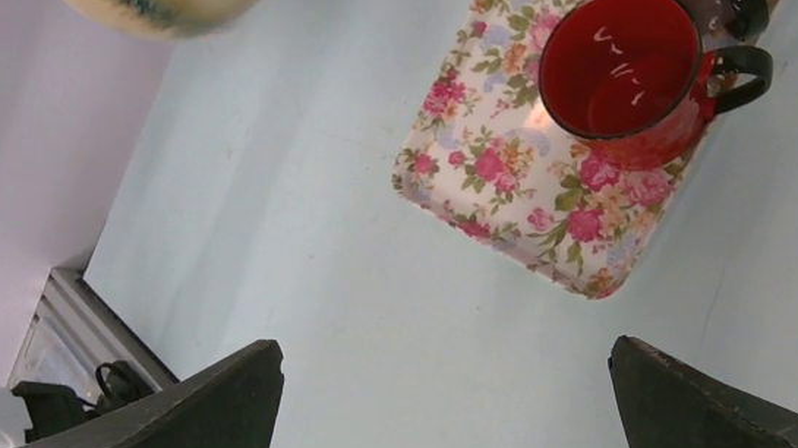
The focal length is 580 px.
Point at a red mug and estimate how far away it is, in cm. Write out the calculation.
Pixel: (627, 71)
Edges: (554, 29), (711, 120)
Apparent span = sqrt((711 - 554)^2 + (120 - 29)^2) = 181 px
Physical span ≈ 11.0 cm
Distance = focal length * physical span / apparent span = 580 * 11.0 / 181 = 35.2 cm
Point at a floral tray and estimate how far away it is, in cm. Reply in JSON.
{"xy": [488, 163], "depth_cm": 44.5}
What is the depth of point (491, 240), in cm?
42.7
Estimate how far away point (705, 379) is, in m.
0.11
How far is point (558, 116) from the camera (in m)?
0.33
